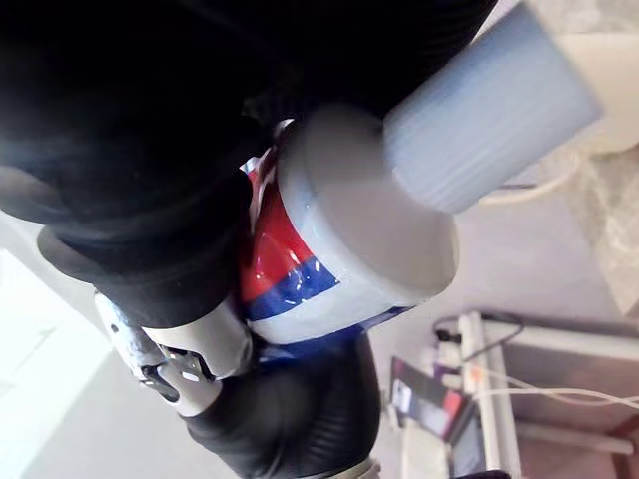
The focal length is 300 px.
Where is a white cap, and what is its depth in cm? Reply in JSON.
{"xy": [509, 99], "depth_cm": 6.4}
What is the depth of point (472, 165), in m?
0.072
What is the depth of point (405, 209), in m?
0.084
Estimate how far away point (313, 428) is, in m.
0.153
